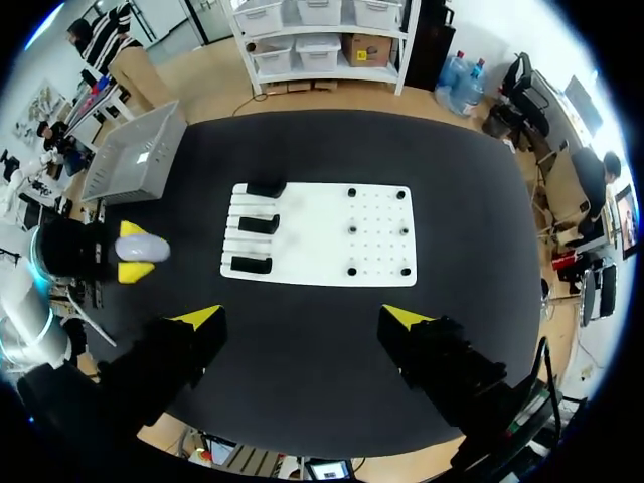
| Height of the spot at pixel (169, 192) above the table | 0.000 meters |
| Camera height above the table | 0.308 meters |
